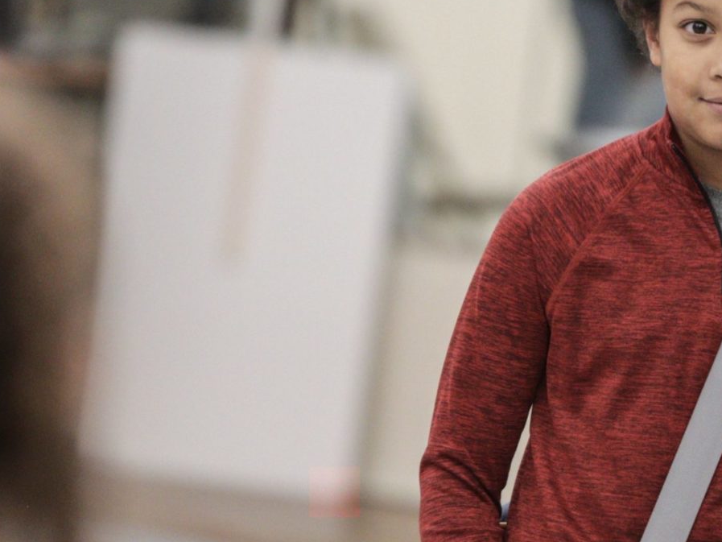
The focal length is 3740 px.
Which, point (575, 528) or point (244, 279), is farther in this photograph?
point (244, 279)

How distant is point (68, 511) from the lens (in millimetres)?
1772

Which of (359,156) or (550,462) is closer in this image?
(550,462)

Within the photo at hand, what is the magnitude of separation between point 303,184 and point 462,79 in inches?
40.0

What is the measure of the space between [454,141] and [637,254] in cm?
834

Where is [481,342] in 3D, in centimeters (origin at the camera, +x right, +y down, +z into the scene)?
(9, 6, 287)

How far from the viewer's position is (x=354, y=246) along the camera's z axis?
10.3 metres

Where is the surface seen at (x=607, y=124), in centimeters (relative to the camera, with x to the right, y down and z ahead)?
(71, -42, 1075)

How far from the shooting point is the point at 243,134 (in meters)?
10.3

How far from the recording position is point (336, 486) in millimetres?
10231

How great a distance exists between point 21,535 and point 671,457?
1.07 meters

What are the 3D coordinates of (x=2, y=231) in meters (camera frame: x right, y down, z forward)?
(-0.17, -0.02, 1.76)

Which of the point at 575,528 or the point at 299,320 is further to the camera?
the point at 299,320

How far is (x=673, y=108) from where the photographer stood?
9.39 feet

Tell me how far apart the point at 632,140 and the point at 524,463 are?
27cm

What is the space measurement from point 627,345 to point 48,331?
1.10 metres

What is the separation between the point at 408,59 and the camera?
440 inches

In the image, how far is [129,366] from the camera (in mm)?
10205

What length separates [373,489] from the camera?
34.5 feet

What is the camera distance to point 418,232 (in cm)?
1095

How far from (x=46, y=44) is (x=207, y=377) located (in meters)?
1.28

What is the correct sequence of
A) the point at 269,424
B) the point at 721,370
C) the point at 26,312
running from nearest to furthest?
1. the point at 26,312
2. the point at 721,370
3. the point at 269,424

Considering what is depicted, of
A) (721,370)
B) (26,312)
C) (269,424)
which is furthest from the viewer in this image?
(269,424)
